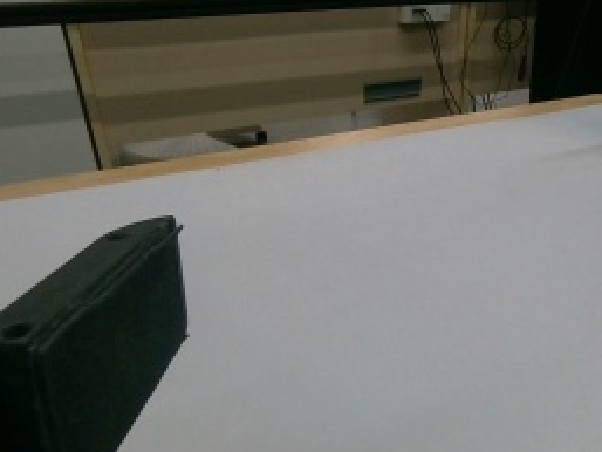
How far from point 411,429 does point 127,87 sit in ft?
4.553

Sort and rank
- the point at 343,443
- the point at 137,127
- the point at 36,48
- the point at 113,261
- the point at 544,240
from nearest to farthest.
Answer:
1. the point at 113,261
2. the point at 343,443
3. the point at 544,240
4. the point at 36,48
5. the point at 137,127

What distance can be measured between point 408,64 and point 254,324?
4.988 ft

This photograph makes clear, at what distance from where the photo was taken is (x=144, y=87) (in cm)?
142.7

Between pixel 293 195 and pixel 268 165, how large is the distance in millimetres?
73

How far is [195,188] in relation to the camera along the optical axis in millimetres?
436

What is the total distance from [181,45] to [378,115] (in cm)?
65.4

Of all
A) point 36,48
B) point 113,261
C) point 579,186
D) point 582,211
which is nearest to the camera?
point 113,261

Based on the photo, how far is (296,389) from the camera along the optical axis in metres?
0.231

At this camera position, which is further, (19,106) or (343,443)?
(19,106)

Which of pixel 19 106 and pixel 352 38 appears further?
pixel 352 38

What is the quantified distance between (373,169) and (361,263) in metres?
0.156

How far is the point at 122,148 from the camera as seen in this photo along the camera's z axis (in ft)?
4.915

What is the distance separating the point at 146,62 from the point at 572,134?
1.186m

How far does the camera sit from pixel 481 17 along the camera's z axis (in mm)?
1623

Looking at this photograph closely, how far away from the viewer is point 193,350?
261 mm

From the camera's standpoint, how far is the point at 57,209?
0.415 m

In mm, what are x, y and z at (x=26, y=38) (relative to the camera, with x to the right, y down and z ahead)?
(-642, -446, 1276)

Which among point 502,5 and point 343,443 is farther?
point 502,5

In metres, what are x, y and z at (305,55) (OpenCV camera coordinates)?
(0.018, -0.514, 1.515)

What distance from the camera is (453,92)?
5.639 ft

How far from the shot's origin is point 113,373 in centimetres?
7.5

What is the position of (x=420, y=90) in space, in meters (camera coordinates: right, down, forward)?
(0.410, -0.465, 1.684)
